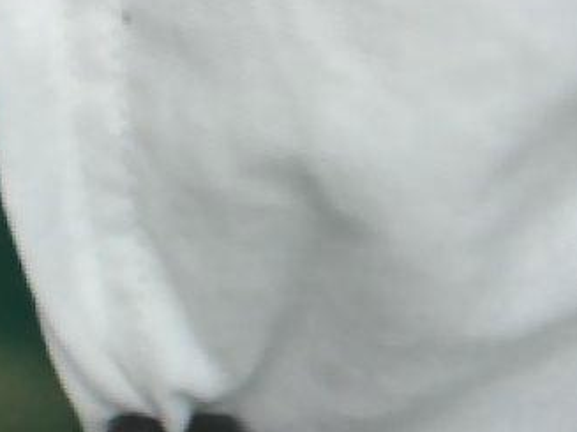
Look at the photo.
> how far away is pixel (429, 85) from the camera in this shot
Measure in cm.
roughly 11 centimeters
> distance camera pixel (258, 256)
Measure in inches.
roughly 4 inches
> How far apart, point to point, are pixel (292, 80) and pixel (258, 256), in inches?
roughly 1 inch
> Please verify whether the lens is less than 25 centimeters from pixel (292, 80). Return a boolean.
true
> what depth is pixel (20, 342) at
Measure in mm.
roughly 113 millimeters
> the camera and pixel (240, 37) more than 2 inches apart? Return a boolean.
true
